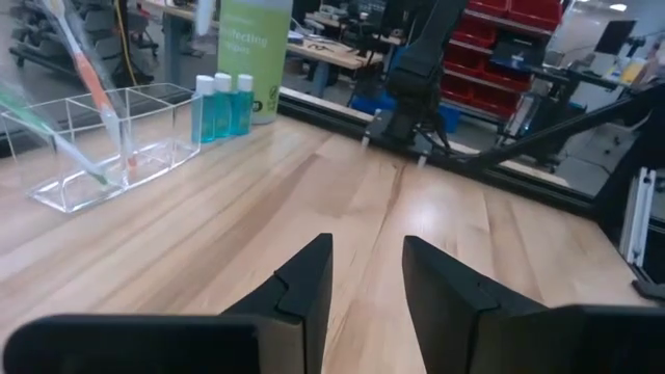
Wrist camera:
Does point x=594, y=273 appear deeper in the image than point x=617, y=49?
A) No
B) Yes
Answer: A) No
Please compare point x=180, y=300 and point x=347, y=22 and say which is nearer to the camera.
A) point x=180, y=300
B) point x=347, y=22
Answer: A) point x=180, y=300
Depth estimate for point x=112, y=112, please.
A) 163mm
B) 313mm
Answer: B) 313mm
What's the camera depth reading for point x=249, y=207?
A) 1450mm
B) 373mm
C) 922mm
D) 586mm
Answer: B) 373mm
What's the depth to point x=255, y=287?
A) 280mm
B) 66mm
C) 32mm
D) 136mm
Answer: A) 280mm
Distance, point x=347, y=22 to point x=180, y=300?
A) 2198mm
B) 760mm
C) 1293mm
Answer: A) 2198mm
Estimate the distance that separates point x=112, y=112 and point x=255, y=287.
A) 97mm
B) 45mm
C) 212mm
D) 461mm
Answer: C) 212mm
